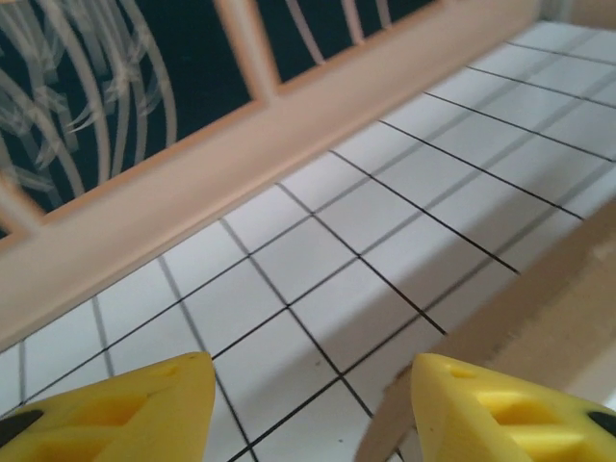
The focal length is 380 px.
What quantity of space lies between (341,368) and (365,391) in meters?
0.031

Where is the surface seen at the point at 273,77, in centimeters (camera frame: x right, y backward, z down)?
(-4.5, -52.8, -21.7)

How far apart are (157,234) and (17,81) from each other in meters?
0.243

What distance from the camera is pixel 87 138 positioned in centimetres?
44.7

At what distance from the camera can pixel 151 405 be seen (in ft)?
0.219

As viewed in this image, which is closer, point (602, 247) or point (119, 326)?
point (602, 247)

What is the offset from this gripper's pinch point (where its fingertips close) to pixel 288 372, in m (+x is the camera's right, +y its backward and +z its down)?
(-0.019, -0.272, 0.099)

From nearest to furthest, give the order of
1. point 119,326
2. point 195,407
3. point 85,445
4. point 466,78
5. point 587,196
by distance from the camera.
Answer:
point 85,445
point 195,407
point 587,196
point 119,326
point 466,78

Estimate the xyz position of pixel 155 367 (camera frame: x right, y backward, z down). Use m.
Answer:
(-0.033, -0.082, 0.029)

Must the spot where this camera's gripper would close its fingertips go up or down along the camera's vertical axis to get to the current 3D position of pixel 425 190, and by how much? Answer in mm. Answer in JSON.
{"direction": "up", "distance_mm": 89}

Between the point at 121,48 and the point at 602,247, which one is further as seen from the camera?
the point at 121,48

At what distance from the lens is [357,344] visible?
1.202 ft

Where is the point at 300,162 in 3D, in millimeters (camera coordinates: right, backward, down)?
(-8, -596, -111)

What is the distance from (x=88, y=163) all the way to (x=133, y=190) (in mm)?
64

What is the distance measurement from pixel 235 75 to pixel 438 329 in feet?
1.299

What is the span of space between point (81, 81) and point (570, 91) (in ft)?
2.106

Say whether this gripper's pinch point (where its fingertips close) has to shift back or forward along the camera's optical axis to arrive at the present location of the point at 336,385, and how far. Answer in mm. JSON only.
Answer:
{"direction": "forward", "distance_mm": 251}

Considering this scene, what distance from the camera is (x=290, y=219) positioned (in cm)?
51.1

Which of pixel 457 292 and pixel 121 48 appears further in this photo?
pixel 121 48

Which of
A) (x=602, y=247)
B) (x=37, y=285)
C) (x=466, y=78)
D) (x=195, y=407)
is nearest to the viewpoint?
(x=195, y=407)

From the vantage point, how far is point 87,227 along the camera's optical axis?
498 mm

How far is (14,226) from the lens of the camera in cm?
45.4

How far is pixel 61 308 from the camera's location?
1.673 feet

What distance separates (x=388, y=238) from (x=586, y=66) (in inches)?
17.31

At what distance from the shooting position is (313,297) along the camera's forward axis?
16.41 inches

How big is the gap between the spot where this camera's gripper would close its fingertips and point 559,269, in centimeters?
13.3

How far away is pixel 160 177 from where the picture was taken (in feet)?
1.692
